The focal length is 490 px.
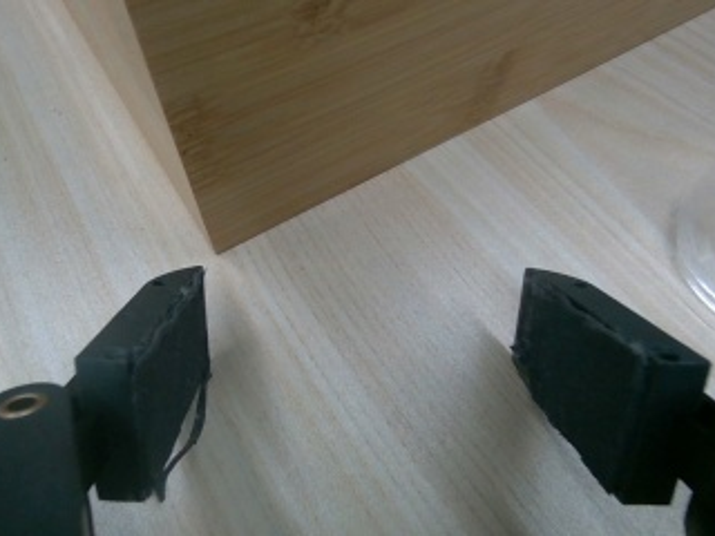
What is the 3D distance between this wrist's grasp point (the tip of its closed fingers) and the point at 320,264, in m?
0.012

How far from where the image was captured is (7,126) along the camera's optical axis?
0.441 ft

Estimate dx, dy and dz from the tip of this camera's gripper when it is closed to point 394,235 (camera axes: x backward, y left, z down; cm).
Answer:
(-1.0, -0.9, -1.5)

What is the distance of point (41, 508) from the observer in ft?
0.139

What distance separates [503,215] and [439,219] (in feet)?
0.056

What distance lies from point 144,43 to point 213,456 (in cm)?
7.4

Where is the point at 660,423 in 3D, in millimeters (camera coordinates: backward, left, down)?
(-66, -39, 20)

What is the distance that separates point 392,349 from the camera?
10.8 centimetres

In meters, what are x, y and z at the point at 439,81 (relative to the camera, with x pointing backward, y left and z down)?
(-0.117, -0.019, -0.044)

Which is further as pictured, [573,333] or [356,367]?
[356,367]

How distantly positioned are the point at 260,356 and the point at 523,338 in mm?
54

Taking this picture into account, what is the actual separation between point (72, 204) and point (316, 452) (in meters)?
0.089

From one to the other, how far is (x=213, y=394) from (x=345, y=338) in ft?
0.101

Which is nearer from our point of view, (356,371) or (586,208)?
(356,371)

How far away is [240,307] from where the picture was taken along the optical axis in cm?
11.0

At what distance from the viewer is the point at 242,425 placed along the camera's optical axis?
96mm

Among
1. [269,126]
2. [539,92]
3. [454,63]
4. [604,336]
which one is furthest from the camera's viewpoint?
[539,92]

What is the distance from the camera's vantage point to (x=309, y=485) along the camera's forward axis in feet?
0.301

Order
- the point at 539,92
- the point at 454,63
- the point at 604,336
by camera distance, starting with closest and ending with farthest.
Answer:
the point at 604,336 < the point at 454,63 < the point at 539,92

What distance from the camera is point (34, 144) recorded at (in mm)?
132

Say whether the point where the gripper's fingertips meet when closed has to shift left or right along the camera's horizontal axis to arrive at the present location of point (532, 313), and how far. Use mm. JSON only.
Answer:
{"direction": "right", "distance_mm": 31}

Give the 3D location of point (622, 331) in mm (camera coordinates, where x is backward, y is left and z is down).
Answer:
(-70, -37, 9)

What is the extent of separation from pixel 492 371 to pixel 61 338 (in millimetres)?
95

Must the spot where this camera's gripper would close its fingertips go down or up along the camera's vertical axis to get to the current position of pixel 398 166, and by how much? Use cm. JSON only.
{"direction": "up", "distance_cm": 3.4}

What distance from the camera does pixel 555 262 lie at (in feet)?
0.401

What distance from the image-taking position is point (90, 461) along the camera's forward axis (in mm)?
59

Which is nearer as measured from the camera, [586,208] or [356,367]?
[356,367]
